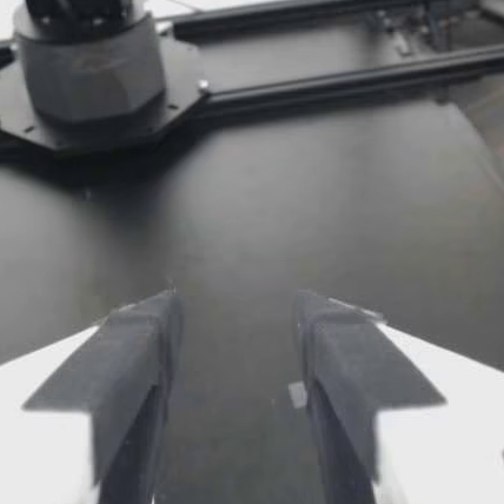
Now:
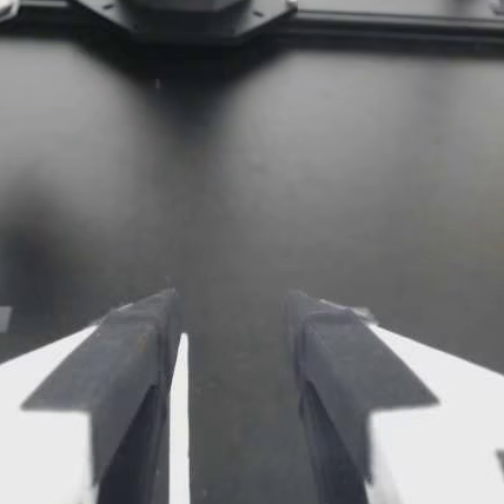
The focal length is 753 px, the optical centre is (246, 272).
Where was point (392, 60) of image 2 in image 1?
[310, 122]
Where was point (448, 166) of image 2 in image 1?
[378, 216]
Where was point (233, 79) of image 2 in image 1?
[162, 172]
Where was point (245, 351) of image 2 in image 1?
[210, 442]
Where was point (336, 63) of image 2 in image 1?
[257, 136]
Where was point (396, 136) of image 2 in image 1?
[324, 196]
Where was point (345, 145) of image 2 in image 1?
[277, 215]
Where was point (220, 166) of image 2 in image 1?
[161, 261]
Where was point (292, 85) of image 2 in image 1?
[218, 166]
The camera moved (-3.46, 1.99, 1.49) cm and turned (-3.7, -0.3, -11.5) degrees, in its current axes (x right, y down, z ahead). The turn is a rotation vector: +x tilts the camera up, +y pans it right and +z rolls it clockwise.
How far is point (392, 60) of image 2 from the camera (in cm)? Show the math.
In image 1: (310, 122)
Lens distortion: small
Corrected for the turn = (310, 122) rotated by (3.7, 0.3, 11.5) degrees = (349, 87)
Parallax in x = 349 - 392 = -43 px
Pixels from centre = 349 - 246 = 103 px
Depth = (focal length · move right - pixels from centre · move ahead) / parallax = (753 · (-3.46) - 103 · 1.49) / (-43) = (-2605.38 - 153.47) / (-43) = -2758.85 / (-43) = 64.2 cm
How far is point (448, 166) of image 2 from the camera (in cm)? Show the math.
In image 1: (378, 216)
Lens distortion: small
Corrected for the turn = (378, 216) rotated by (3.7, 0.3, 11.5) degrees = (396, 195)
Parallax in x = 396 - 448 = -52 px
Pixels from centre = 396 - 246 = 150 px
Depth = (focal length · move right - pixels from centre · move ahead) / parallax = (753 · (-3.46) - 150 · 1.49) / (-52) = (-2605.38 - 223.5) / (-52) = -2828.88 / (-52) = 54.4 cm
